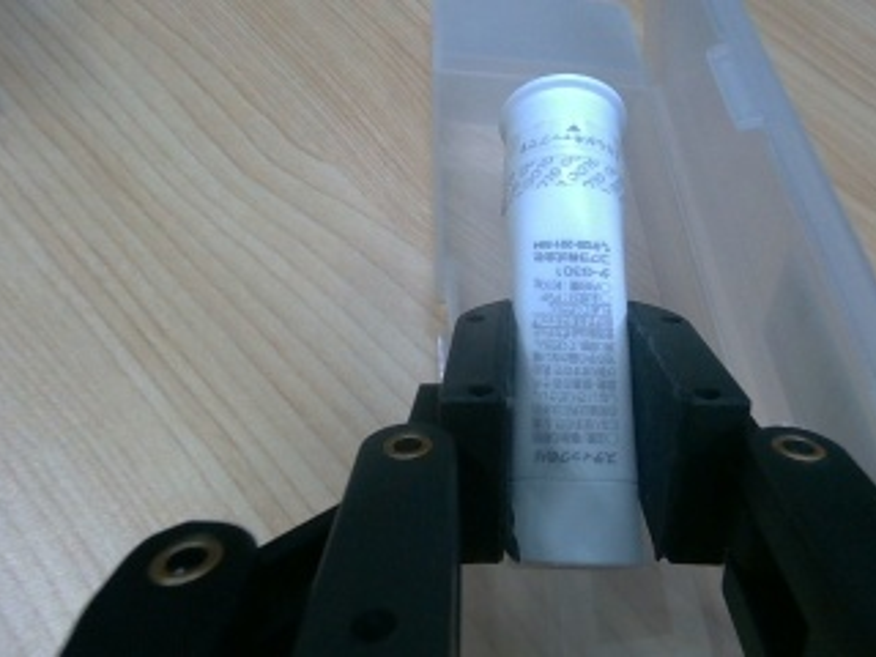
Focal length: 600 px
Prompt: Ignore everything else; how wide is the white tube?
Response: Around 1.8cm, I'd say.

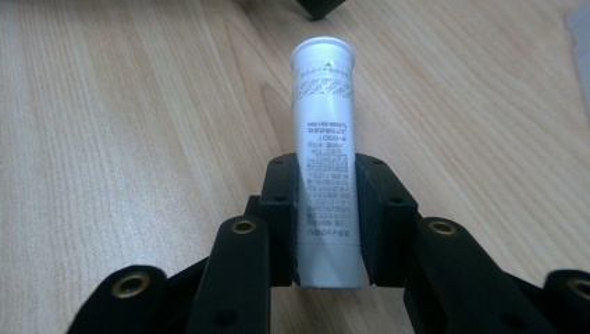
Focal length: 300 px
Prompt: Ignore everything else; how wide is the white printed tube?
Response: Around 1.8cm, I'd say.

